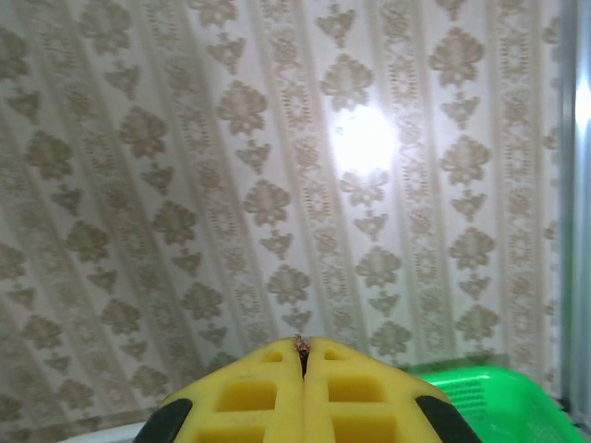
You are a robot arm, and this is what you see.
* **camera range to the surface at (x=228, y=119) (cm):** 48
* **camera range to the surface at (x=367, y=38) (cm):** 45
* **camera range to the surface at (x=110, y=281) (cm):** 56
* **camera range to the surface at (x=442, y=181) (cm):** 50
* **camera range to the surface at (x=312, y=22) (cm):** 44
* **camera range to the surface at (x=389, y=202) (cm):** 52
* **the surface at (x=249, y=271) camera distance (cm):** 55
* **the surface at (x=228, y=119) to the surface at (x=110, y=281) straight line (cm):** 32
